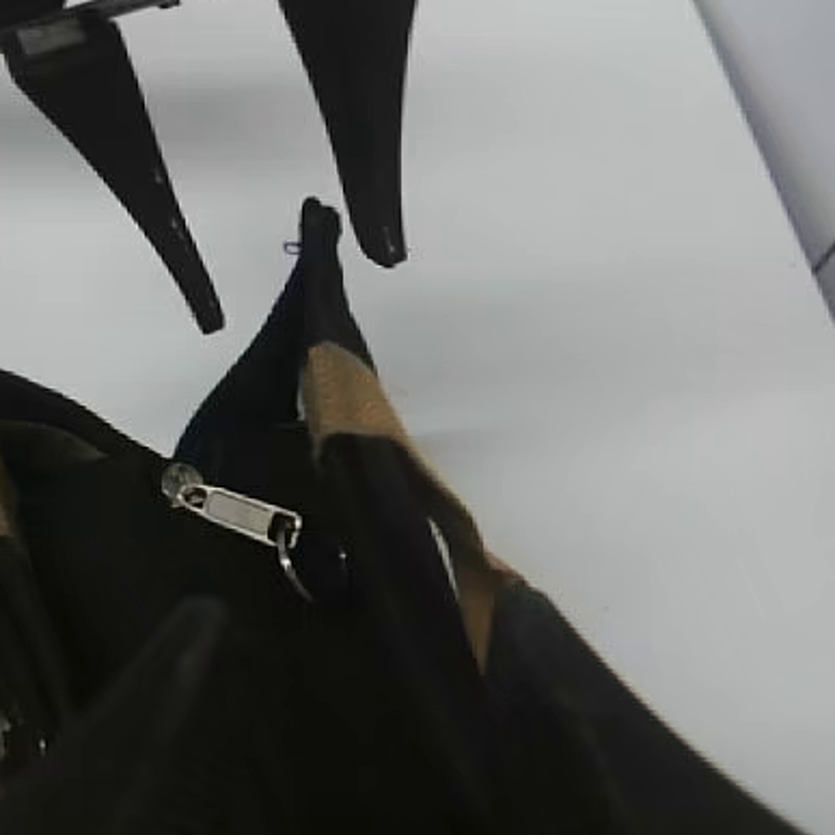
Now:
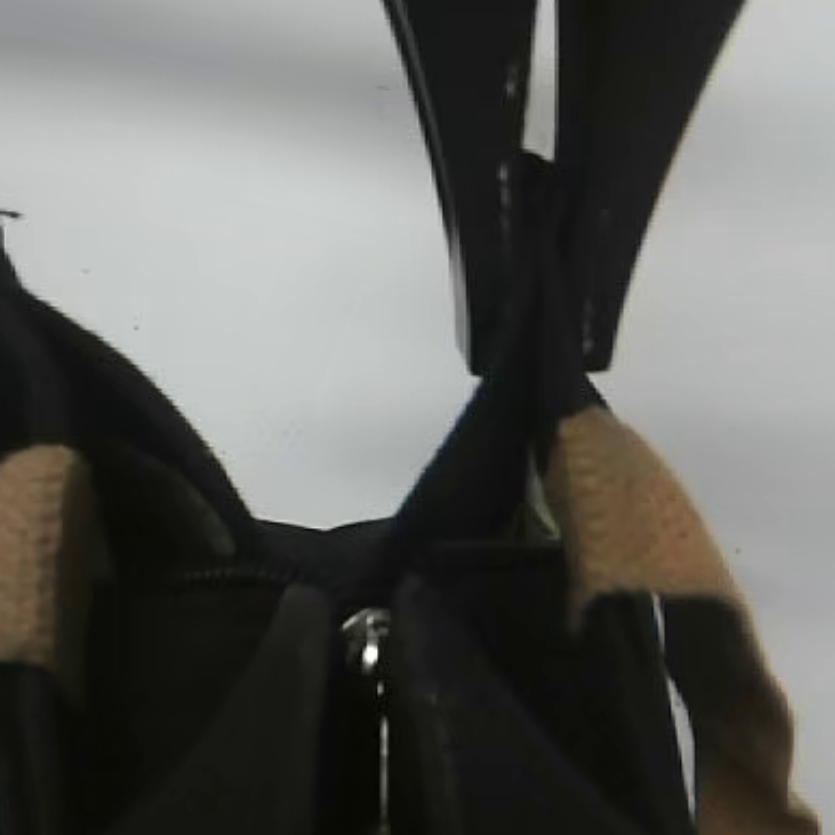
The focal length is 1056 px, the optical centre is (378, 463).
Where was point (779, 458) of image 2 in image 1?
[468, 346]
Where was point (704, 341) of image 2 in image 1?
[398, 274]
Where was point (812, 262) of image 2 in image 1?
[461, 196]
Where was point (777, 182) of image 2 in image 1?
[424, 140]
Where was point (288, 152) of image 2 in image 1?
[39, 194]
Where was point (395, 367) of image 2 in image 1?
[175, 348]
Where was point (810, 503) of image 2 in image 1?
[495, 373]
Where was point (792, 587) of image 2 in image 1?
[495, 434]
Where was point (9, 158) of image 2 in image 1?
out of view
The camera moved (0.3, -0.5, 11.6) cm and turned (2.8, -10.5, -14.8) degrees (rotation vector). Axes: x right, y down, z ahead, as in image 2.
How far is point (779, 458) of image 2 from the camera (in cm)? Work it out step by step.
In image 1: (468, 346)
Lens distortion: small
Corrected for the turn = (468, 346) rotated by (-2.8, 10.5, 14.8) degrees = (687, 447)
Parallax in x = 687 − 779 = -92 px
Pixels from centre = 687 − 378 = 309 px
Depth = (focal length × move right − pixels from centre × move ahead) ÷ parallax = (1056 × 0.3 − 309 × 11.6) ÷ (-92) = (316.8 − 3584.4) ÷ (-92) = -3267.6 ÷ (-92) = 35.5 cm
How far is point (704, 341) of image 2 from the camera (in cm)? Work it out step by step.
In image 1: (398, 274)
Lens distortion: small
Corrected for the turn = (398, 274) rotated by (-2.8, 10.5, 14.8) degrees = (634, 359)
Parallax in x = 634 − 704 = -70 px
Pixels from centre = 634 − 378 = 256 px
Depth = (focal length × move right − pixels from centre × move ahead) ÷ parallax = (1056 × 0.3 − 256 × 11.6) ÷ (-70) = (316.8 − 2969.6) ÷ (-70) = -2652.8 ÷ (-70) = 37.9 cm
